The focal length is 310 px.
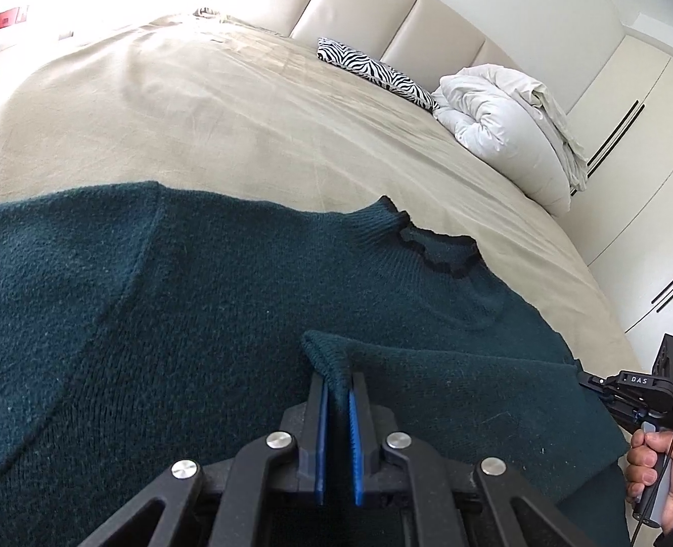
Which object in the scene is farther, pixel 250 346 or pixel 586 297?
pixel 586 297

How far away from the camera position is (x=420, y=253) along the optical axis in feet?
0.673

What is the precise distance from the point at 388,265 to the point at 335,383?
96 mm

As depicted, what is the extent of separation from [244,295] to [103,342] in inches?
2.19

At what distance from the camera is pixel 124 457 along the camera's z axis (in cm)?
5.5

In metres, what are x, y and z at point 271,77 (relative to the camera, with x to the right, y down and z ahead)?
(-0.097, -0.303, 0.398)

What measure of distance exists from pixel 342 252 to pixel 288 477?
0.123 metres

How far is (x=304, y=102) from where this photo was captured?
1.190 ft

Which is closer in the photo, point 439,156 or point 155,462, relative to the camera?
point 155,462

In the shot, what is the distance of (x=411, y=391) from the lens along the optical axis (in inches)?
5.08

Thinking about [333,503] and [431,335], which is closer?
[333,503]

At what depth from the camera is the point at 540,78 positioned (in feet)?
4.080

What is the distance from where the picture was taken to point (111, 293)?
0.079 metres

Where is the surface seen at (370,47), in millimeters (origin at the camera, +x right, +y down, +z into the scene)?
(155, -1025, 1113)

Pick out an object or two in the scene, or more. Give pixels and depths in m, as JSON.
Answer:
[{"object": "bed", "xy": [182, 111], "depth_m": 0.199}]

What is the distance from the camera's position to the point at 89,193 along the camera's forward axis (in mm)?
97

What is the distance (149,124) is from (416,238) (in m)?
0.206

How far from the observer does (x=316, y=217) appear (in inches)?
6.91
